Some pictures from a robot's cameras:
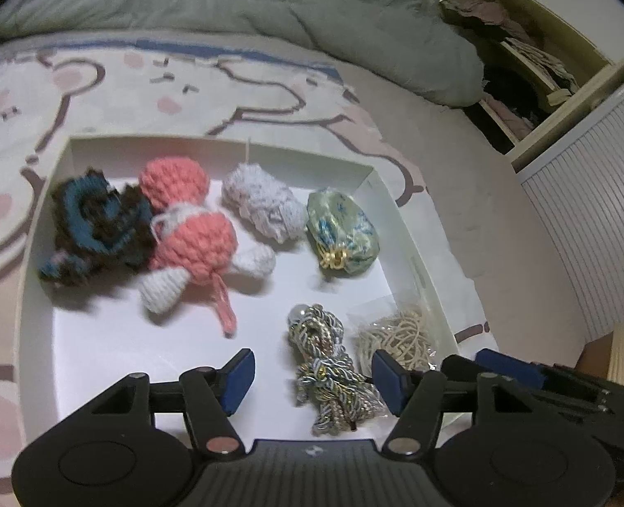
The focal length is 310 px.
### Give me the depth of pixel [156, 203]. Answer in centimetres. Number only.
20.4

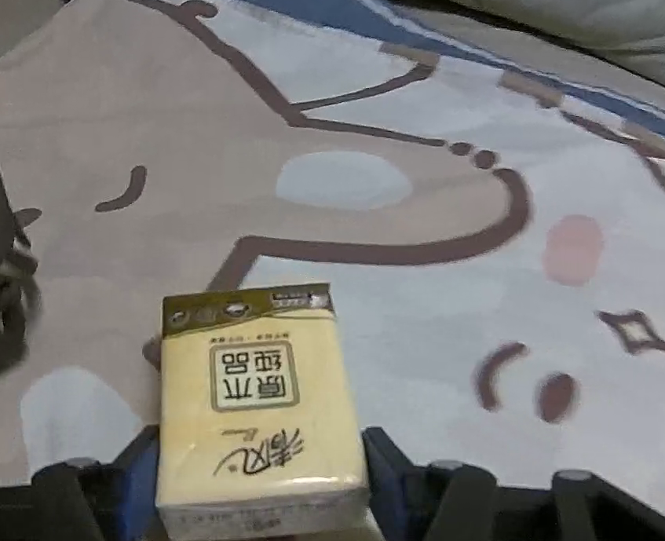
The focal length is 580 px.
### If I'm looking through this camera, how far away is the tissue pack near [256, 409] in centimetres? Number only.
12.8

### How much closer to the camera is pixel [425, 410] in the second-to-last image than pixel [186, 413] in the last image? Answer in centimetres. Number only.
5.6

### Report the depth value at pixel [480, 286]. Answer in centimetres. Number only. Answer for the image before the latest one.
43.3

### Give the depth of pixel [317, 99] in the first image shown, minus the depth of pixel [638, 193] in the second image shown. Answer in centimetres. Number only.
17.5

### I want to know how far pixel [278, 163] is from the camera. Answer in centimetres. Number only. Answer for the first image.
29.2

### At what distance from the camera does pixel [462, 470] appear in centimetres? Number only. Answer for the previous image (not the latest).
4.4

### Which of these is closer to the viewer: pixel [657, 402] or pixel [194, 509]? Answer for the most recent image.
pixel [194, 509]

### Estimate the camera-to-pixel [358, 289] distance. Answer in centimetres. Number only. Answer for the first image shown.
28.8

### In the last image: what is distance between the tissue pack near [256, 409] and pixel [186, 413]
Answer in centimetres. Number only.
1.6

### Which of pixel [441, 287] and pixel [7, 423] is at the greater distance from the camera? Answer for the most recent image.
pixel [441, 287]

